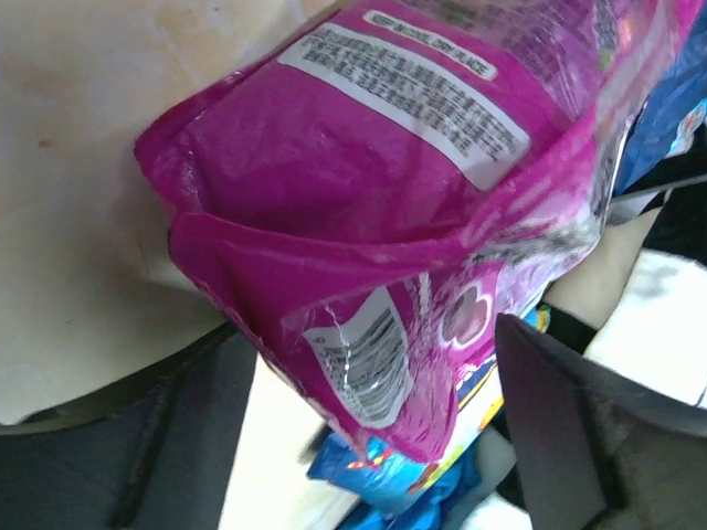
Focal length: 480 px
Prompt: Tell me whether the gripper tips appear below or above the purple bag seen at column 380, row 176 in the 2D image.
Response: below

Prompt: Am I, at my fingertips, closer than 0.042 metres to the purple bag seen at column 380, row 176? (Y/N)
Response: N

